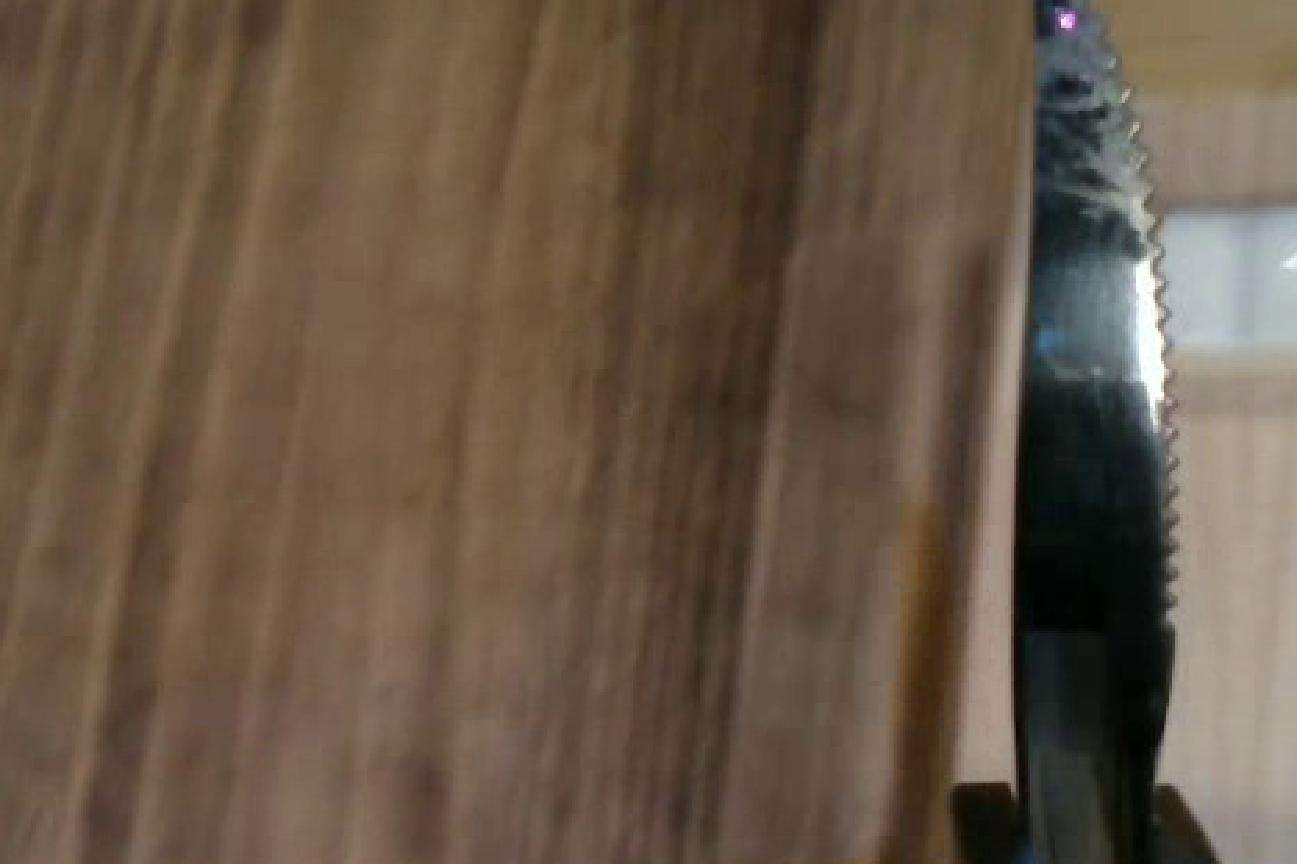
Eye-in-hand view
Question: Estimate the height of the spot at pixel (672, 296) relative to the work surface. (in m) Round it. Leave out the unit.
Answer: 0.00

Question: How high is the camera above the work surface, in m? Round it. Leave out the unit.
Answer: 0.36

